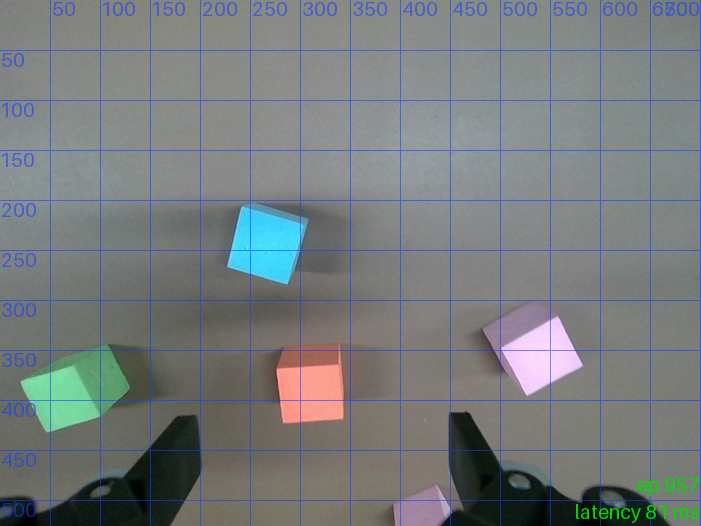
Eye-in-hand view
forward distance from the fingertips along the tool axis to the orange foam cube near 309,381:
0.24m.
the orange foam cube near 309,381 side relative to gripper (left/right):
Left.
